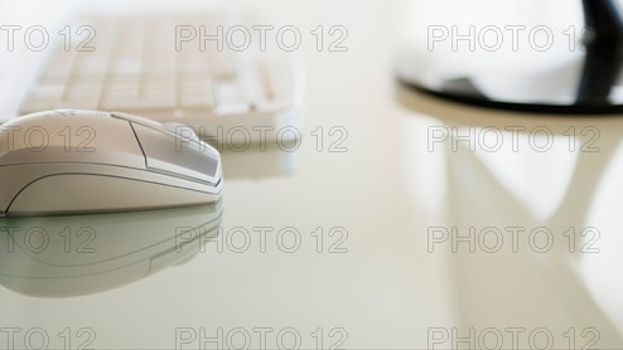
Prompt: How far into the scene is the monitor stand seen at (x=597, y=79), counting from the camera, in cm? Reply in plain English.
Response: The monitor stand seen at (x=597, y=79) sits 94.7 centimetres from the camera.

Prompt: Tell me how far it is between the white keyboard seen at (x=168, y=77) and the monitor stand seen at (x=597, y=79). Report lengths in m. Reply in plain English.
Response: The distance separating the white keyboard seen at (x=168, y=77) and the monitor stand seen at (x=597, y=79) is roughly 0.266 metres.

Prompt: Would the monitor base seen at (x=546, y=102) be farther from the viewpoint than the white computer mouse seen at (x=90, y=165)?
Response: Yes

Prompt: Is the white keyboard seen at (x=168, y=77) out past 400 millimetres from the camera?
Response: Yes

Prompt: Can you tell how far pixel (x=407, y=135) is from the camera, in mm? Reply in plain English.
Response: The camera sees pixel (x=407, y=135) at a depth of 887 millimetres.

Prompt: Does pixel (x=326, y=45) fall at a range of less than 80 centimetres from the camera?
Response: No

